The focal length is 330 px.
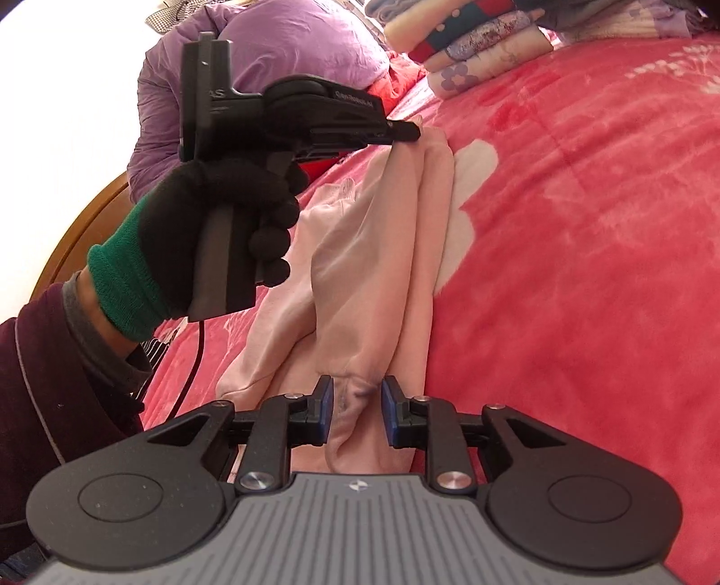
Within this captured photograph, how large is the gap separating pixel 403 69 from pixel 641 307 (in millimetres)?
921

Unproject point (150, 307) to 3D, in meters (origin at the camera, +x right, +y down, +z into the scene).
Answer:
(-0.119, 0.002, 0.168)

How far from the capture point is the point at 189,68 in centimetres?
14.2

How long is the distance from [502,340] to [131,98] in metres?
2.06

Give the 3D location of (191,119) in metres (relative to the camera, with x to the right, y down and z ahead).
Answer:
(-0.092, -0.104, 0.151)

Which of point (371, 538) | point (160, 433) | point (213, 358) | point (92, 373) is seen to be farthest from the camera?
point (213, 358)

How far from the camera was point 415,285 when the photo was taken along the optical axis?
7.41 inches

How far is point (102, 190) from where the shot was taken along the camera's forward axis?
112.0 cm

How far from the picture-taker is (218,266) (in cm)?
17.6

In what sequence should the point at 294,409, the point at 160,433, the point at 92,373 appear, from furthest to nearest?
the point at 92,373
the point at 294,409
the point at 160,433

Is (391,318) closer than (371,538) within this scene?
No

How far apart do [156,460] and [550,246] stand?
18.1cm

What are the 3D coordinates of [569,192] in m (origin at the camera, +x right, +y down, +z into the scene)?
(0.124, -0.064, 0.158)

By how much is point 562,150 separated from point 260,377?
0.27 meters

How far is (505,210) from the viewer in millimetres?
191

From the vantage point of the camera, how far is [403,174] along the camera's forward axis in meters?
0.22

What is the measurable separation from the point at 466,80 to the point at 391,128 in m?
0.30

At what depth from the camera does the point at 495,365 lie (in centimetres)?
13.7

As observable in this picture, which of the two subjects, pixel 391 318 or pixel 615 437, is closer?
pixel 615 437

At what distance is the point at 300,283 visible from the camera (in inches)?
11.49

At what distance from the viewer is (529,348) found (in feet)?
0.42

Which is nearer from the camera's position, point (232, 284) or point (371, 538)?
point (371, 538)

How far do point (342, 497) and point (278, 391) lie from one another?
191mm
